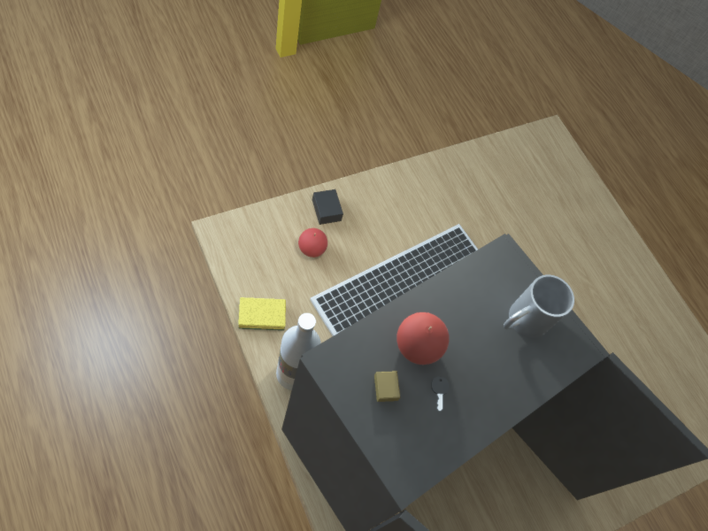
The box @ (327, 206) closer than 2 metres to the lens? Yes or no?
yes

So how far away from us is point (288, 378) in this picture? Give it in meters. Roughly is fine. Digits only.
1.4

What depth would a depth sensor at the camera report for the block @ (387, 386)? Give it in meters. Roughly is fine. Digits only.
1.0

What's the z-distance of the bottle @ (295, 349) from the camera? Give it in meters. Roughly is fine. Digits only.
1.3

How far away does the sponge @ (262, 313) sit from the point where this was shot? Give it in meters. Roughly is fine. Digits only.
1.5

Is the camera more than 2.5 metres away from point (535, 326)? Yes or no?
no

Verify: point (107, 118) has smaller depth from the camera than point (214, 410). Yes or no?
no

